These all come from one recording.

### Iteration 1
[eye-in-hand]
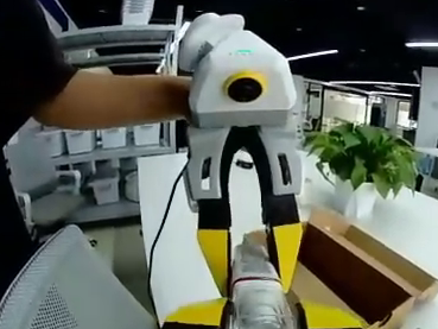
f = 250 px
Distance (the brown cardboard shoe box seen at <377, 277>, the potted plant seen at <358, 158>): 40 centimetres.
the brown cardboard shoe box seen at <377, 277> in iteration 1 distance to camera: 31 centimetres.

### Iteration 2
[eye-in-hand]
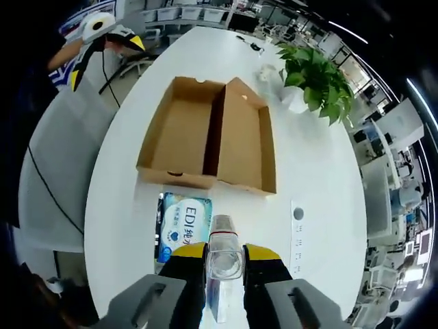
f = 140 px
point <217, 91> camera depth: 38 centimetres.
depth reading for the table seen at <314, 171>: 46 centimetres.
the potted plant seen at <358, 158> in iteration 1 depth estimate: 63 centimetres.
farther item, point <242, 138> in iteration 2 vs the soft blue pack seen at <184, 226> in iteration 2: Point <242, 138> in iteration 2.
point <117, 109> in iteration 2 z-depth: 34 centimetres.
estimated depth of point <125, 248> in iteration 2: 24 centimetres.
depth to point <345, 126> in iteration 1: 69 centimetres.
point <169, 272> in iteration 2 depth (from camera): 6 centimetres.
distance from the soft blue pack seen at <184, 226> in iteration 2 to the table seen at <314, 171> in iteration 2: 47 centimetres.
